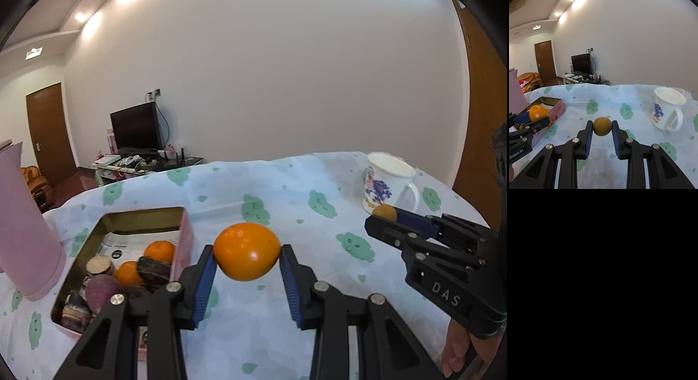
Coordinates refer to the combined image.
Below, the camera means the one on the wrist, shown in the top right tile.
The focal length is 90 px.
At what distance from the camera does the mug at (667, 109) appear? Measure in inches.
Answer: 6.7
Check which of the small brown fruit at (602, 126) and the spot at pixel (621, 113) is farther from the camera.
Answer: spot at pixel (621, 113)
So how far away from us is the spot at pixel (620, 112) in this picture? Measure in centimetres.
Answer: 29.0
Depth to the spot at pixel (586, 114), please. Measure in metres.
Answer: 0.293
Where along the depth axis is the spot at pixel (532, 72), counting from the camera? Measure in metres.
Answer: 3.070
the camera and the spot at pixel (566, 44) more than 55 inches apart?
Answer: Yes.
